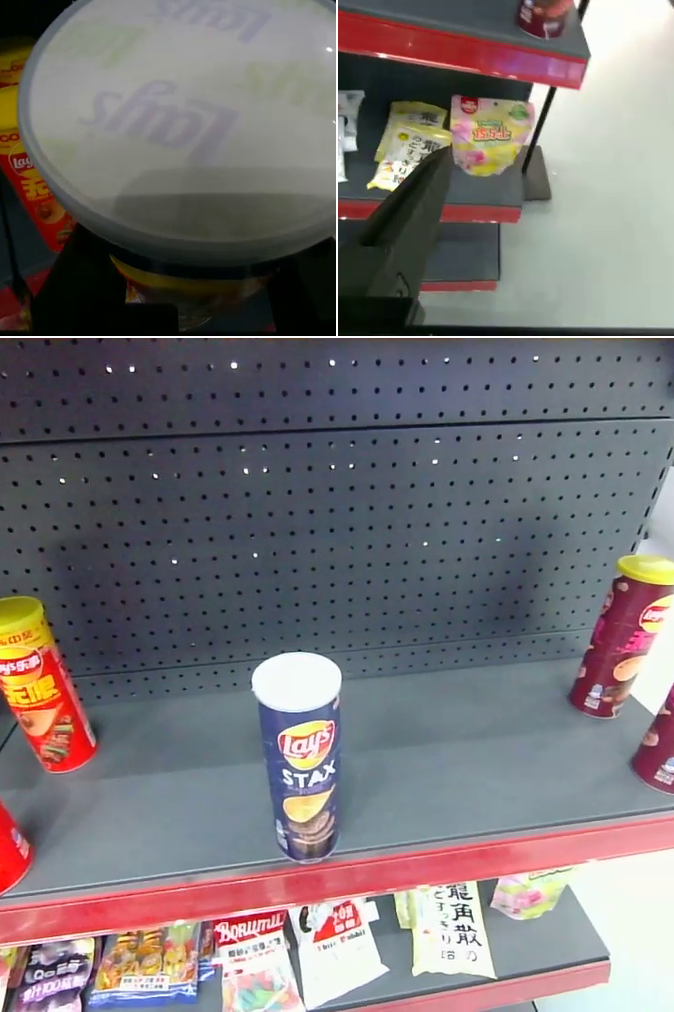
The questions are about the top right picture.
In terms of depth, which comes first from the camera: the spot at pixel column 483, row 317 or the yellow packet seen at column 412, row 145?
The yellow packet seen at column 412, row 145.
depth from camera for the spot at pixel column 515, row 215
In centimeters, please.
Approx. 76.5 centimeters.
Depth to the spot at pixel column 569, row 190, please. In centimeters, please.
Approx. 146.3 centimeters.
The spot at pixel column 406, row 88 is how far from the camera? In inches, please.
Approx. 31.8 inches.
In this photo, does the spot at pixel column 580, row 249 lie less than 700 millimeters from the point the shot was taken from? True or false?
False.
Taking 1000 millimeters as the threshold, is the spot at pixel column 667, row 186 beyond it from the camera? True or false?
True.
